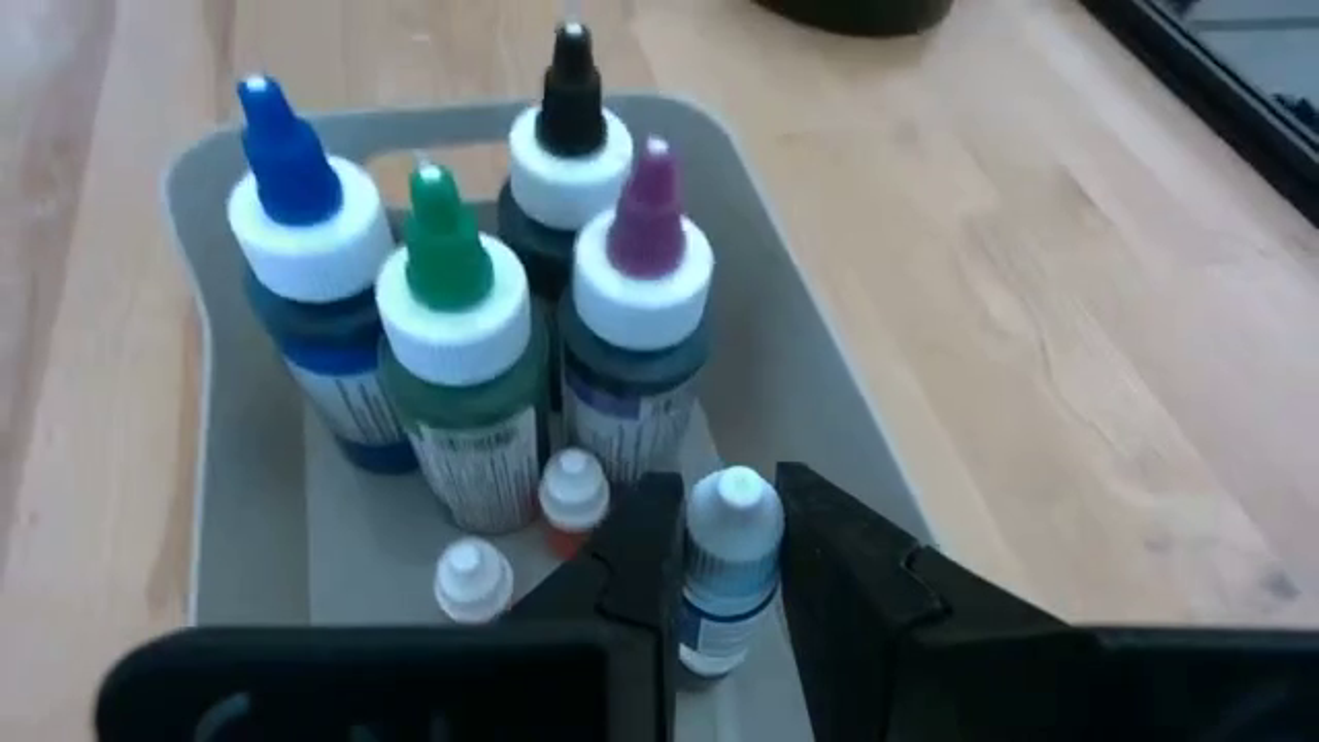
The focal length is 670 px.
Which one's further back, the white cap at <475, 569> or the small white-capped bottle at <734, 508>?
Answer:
the white cap
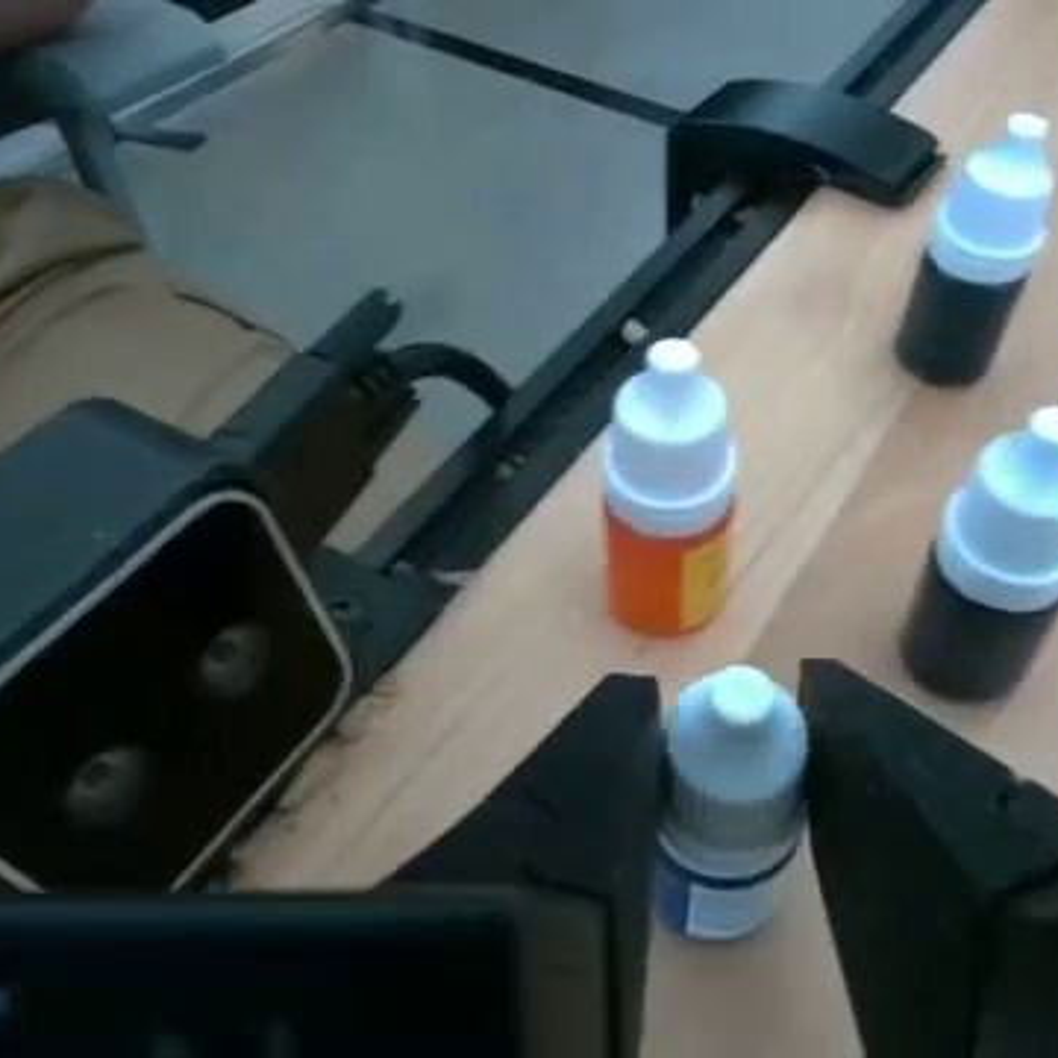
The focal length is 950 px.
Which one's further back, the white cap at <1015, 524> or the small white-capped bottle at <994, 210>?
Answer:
the small white-capped bottle
